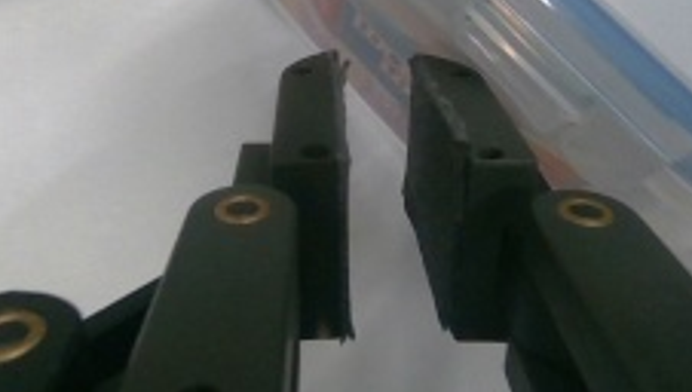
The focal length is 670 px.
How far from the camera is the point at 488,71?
0.10m

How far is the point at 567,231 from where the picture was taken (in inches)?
2.92

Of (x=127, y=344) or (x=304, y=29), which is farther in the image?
(x=304, y=29)

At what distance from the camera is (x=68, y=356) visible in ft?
0.20

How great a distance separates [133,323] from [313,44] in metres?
0.09

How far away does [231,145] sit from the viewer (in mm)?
140

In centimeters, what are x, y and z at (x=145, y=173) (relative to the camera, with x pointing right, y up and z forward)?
(-4.1, 0.5, 13.4)

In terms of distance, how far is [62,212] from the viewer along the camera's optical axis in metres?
0.13

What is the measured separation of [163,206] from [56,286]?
0.079ft

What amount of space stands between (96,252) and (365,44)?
64 millimetres

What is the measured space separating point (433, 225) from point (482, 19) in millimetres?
29

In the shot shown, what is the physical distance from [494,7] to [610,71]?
0.057 feet

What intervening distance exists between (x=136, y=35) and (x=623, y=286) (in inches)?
4.61

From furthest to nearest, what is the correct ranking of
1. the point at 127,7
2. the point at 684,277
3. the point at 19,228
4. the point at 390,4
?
the point at 127,7, the point at 19,228, the point at 390,4, the point at 684,277

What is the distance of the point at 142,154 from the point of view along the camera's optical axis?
0.444ft

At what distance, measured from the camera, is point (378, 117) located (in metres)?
0.14

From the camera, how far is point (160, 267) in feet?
0.42

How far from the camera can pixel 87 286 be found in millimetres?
124

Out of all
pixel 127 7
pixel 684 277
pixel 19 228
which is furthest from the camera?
pixel 127 7

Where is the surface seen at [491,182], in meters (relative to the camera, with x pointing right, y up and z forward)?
(0.018, 0.002, 0.082)

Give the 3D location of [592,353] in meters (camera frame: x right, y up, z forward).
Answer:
(0.023, -0.014, 0.063)

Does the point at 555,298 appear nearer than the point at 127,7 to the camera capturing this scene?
Yes
